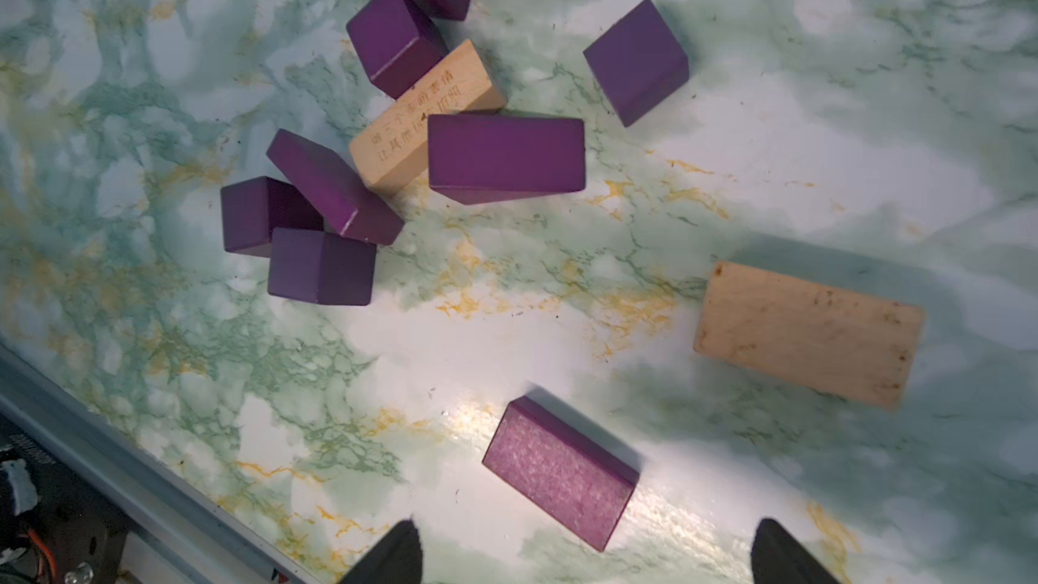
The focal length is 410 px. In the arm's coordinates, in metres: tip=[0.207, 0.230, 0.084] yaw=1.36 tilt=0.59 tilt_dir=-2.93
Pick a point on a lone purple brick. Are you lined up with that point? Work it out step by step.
Lone purple brick: at (562, 471)
Going straight down, the gripper lands at: (623, 460)
Gap right in the image ≈ -0.022 m
Gap up in the image ≈ -0.005 m
Image right, in the arm's axes = (cos(yaw), sin(yaw)) = (cos(1.36), sin(1.36)) = (0.209, 0.978)
Image up, in the arm's axes = (-sin(yaw), cos(yaw)) = (-0.978, 0.209)
Move = gap right × image right + gap up × image up = -0.022 × (0.209, 0.978) + (-0.005) × (-0.978, 0.209) = (0.000, -0.023) m
New position = tip + move = (0.207, 0.230) + (0.000, -0.023) = (0.207, 0.207) m
Length of the move = √(0.000² + (-0.023)²) = 0.023 m
Lined up (within 0.02 m)? 0.023 ≥ 0.02, so no
